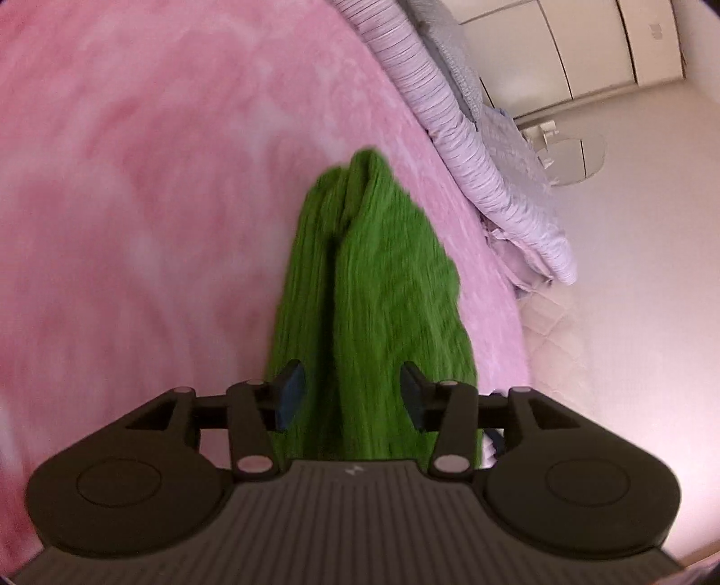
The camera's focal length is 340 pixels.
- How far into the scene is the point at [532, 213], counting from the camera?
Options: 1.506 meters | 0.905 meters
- 0.905 meters
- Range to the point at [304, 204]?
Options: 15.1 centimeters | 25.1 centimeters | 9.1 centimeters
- 25.1 centimeters
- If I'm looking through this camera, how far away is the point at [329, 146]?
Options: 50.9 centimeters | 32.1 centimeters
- 32.1 centimeters
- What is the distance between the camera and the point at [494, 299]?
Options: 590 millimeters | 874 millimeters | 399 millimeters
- 874 millimeters
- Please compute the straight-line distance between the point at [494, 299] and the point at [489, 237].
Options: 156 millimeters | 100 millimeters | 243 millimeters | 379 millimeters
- 243 millimeters
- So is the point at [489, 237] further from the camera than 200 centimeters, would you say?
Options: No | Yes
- No
